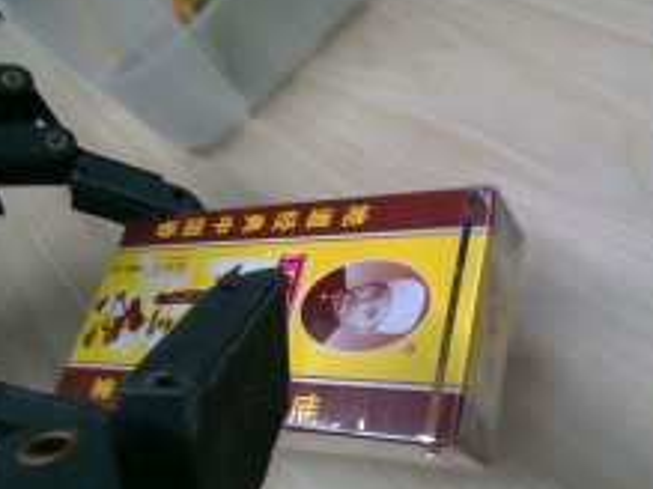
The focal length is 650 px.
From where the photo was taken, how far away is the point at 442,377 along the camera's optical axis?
12.3cm

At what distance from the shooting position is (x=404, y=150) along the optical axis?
0.238 m

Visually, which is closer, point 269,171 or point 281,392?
point 281,392

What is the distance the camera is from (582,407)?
0.154 meters

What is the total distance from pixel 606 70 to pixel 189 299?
0.155m

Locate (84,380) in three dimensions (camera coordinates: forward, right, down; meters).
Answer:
(0.178, -0.062, 0.036)

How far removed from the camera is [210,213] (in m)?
0.183

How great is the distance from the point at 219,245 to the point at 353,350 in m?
0.055

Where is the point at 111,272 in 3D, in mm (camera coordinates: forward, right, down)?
(193, -60, 8)

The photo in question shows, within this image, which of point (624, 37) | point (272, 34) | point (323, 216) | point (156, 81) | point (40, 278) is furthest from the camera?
point (40, 278)

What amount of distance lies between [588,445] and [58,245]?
0.248 m

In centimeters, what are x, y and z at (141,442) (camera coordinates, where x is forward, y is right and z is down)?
(6.9, -1.9, 2.0)

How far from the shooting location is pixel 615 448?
14.5cm

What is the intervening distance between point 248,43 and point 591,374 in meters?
0.189

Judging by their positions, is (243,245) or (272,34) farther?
(272,34)

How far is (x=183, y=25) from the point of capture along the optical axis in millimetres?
262

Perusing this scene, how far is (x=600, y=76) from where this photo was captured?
21.2cm

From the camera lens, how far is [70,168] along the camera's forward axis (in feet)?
0.651

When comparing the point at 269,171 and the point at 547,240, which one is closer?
the point at 547,240

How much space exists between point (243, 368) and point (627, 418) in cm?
11.1

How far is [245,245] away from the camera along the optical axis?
170mm

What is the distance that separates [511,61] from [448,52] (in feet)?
0.097

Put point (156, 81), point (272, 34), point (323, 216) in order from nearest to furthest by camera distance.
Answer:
1. point (323, 216)
2. point (156, 81)
3. point (272, 34)
